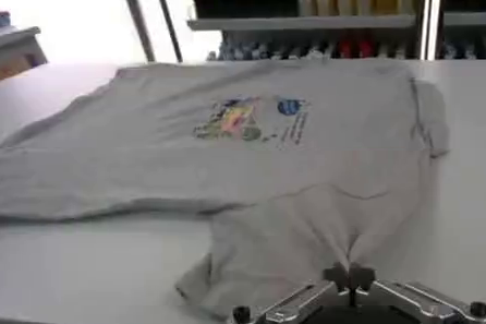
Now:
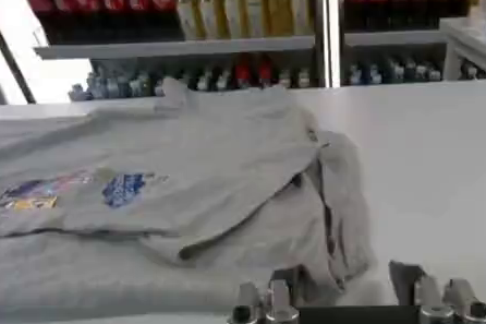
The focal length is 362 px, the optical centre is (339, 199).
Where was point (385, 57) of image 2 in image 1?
[483, 38]
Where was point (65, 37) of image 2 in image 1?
[209, 12]
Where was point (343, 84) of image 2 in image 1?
[439, 59]
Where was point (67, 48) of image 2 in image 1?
[209, 21]
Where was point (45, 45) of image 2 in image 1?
[194, 18]
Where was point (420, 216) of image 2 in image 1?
[473, 152]
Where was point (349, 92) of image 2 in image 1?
[437, 64]
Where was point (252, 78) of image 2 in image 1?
[353, 52]
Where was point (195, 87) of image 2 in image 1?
[304, 58]
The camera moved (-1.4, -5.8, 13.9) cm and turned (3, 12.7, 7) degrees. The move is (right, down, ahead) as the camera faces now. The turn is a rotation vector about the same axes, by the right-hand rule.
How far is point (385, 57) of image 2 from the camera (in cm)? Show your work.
Same point in image 1: (483, 38)
Lens distortion: small
Without the rotation = (483, 38) rotated by (-3, -12.7, -7) degrees = (377, 58)
Shift in x = 377 - 385 = -8 px, too small to triangulate
Depth by eye ≈ 142.0 cm
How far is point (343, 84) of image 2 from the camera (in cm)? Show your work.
Same point in image 1: (439, 59)
Lens distortion: small
Without the rotation = (439, 59) rotated by (-3, -12.7, -7) degrees = (340, 78)
Shift in y = 78 - 84 = -6 px, too small to triangulate
Depth by eye ≈ 122.0 cm
